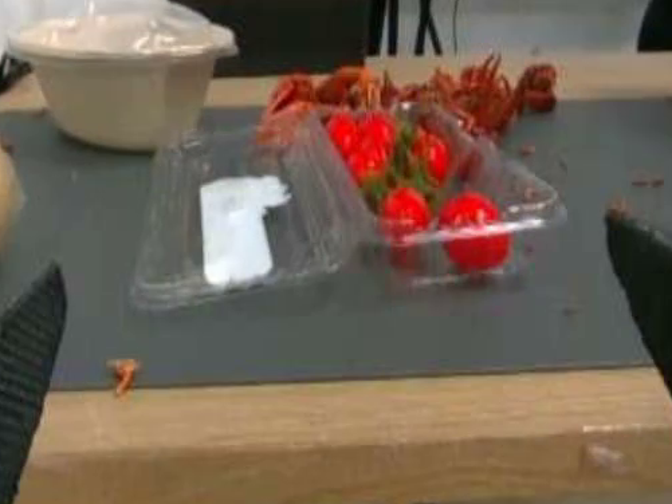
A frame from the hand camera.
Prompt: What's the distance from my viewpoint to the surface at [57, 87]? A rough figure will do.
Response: 47 centimeters or so.

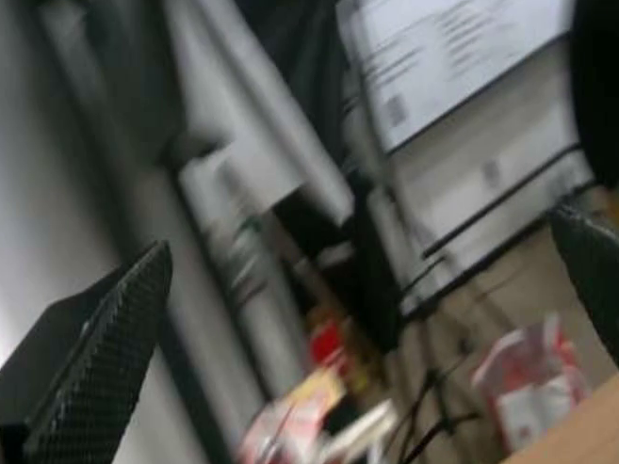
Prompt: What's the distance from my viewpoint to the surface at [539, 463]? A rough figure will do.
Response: 54 centimeters or so.

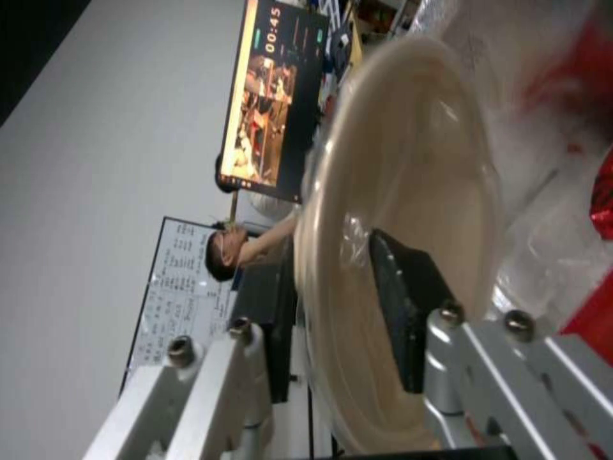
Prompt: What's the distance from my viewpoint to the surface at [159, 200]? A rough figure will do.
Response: 285 centimeters or so.

